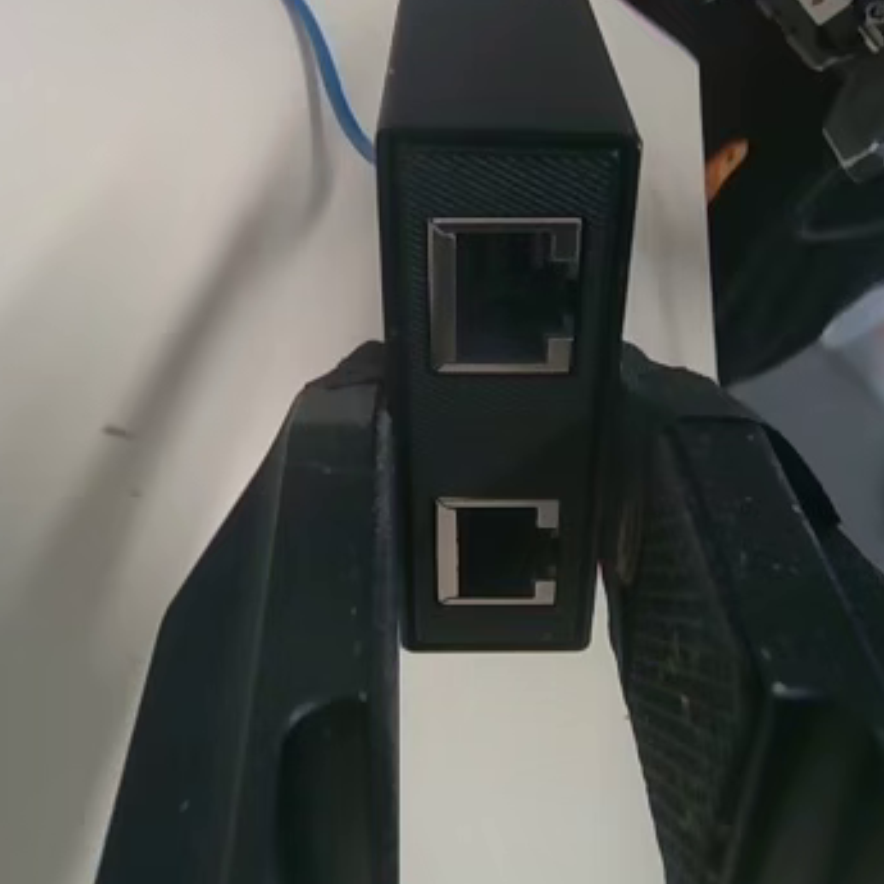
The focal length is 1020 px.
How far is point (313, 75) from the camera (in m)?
0.367
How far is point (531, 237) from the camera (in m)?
0.078
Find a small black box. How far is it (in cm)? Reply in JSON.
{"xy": [503, 342], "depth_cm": 8.1}
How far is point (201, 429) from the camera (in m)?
0.234
